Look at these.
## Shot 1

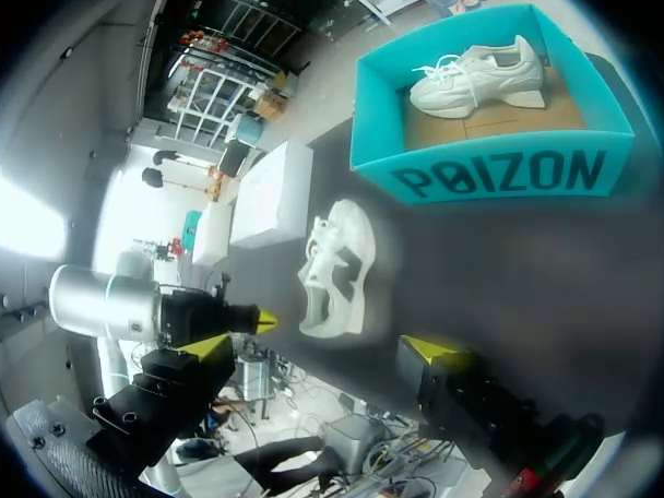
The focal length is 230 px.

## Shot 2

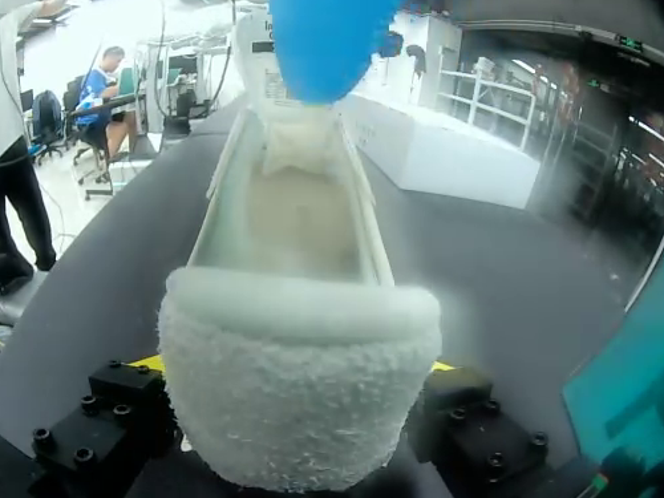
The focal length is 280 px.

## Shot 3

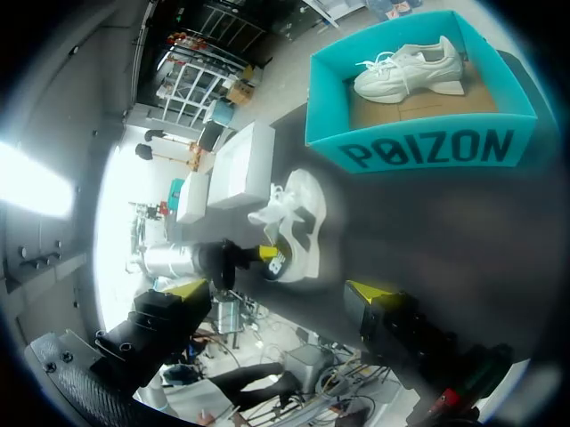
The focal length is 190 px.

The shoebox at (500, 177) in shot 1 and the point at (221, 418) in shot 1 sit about 2.9 m from each other.
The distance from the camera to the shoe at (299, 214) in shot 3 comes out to 0.4 m.
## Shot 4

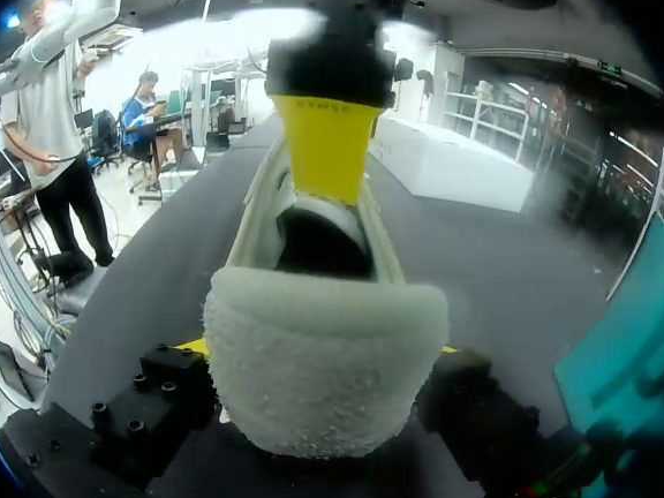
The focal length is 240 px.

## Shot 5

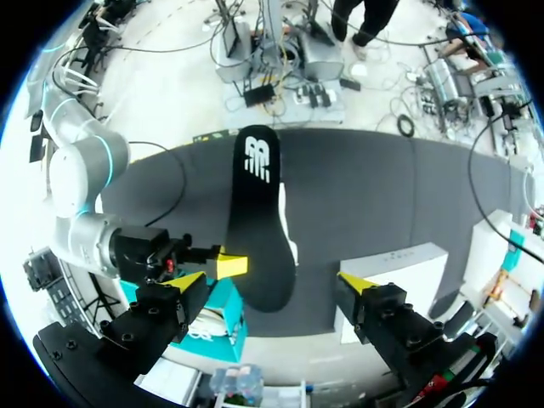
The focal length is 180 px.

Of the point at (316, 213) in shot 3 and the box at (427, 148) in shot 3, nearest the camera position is the box at (427, 148) in shot 3.
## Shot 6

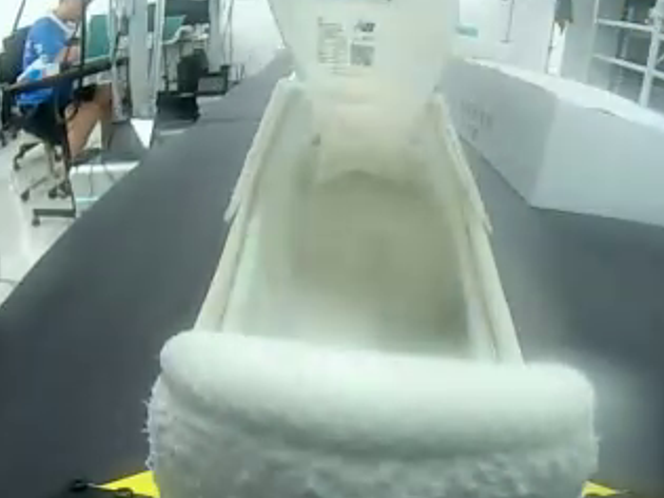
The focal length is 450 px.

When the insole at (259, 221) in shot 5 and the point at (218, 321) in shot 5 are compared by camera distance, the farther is the point at (218, 321) in shot 5.
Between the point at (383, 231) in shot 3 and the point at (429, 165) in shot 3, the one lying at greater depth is the point at (383, 231) in shot 3.
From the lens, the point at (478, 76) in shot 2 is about 3.0 m away.
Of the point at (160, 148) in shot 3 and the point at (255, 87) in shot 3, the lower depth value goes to the point at (255, 87) in shot 3.
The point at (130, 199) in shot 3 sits 3.3 m from the camera.
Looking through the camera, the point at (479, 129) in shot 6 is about 0.5 m away.
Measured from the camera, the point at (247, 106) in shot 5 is 1.0 m away.
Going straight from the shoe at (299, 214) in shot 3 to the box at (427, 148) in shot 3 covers 0.3 m.
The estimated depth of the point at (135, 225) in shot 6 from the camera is 0.3 m.
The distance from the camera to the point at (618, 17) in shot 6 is 3.7 m.
